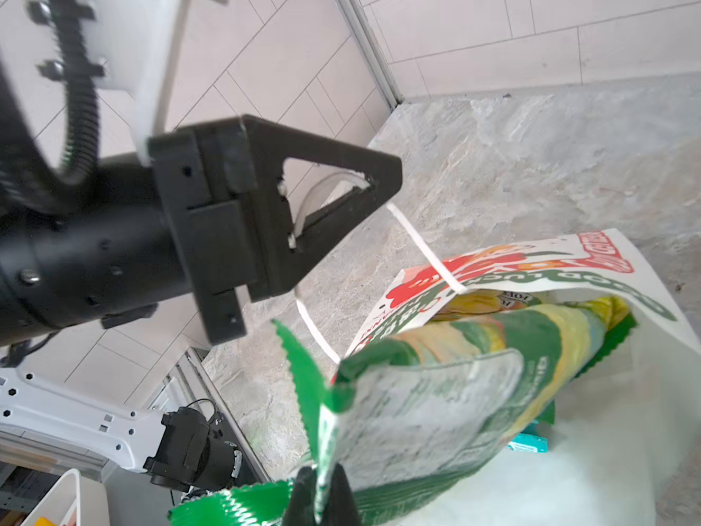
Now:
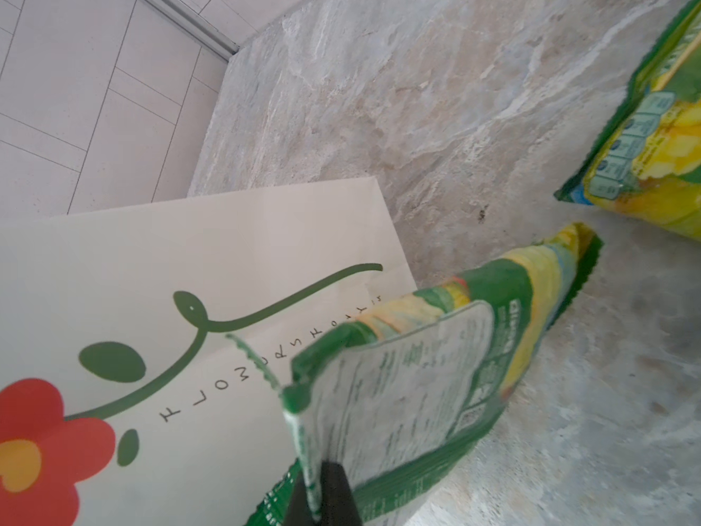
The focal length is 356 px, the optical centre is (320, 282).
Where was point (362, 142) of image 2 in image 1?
[560, 213]
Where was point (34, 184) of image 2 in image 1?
hidden
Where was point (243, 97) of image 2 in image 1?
[416, 140]
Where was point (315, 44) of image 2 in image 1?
[509, 129]
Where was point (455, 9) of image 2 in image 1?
[663, 155]
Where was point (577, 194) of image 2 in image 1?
out of view
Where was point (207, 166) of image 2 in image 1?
hidden
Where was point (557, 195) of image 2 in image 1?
out of view
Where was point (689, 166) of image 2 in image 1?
out of view
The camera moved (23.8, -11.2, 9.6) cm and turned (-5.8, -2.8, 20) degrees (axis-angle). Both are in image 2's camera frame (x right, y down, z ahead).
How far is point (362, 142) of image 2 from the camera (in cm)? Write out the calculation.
Same point in image 1: (560, 213)
Lens distortion: small, but non-square pixels can throw off triangulation
Estimated depth ≈ 33.1 cm
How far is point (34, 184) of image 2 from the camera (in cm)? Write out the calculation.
Same point in image 1: hidden, so can't triangulate
Estimated depth ≈ 59.6 cm
